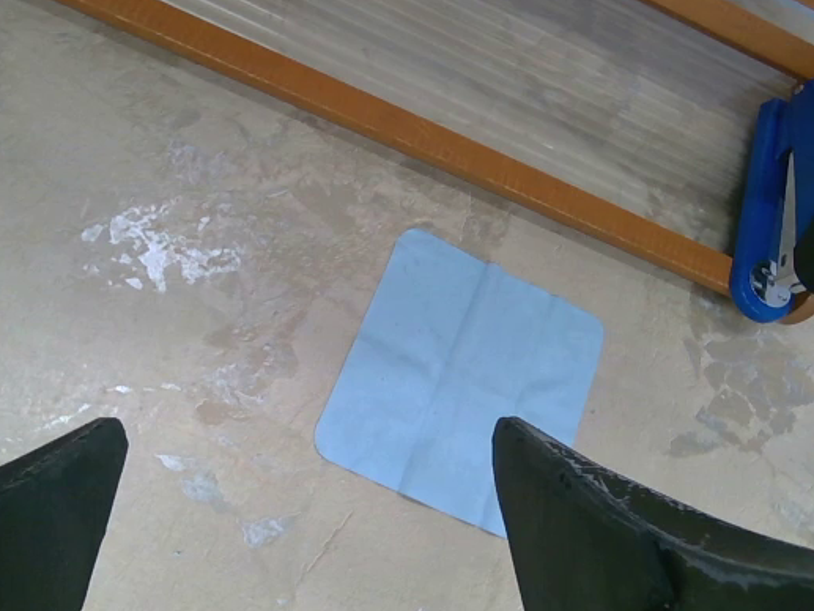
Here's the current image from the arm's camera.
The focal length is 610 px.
[request] If we only count the gripper's forward direction, how far is the light blue cloth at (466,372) from the fingertips? Answer in a sentence.
[reply] The gripper's remaining advance to be level with the light blue cloth is 12.4 cm.
[request] What's the distance to the blue stapler from the camera position? Answer in a sentence.
[reply] The camera is separated from the blue stapler by 35.3 cm.
[request] How far is the blue stapler laterally from where the fingertips are? Answer in a sentence.
[reply] The TCP must translate sideways to align with the blue stapler, by 26.7 cm right.
[request] Align with the light blue cloth: left or right? Answer in a sentence.
[reply] Compared with the jaws, the light blue cloth is off to the right.
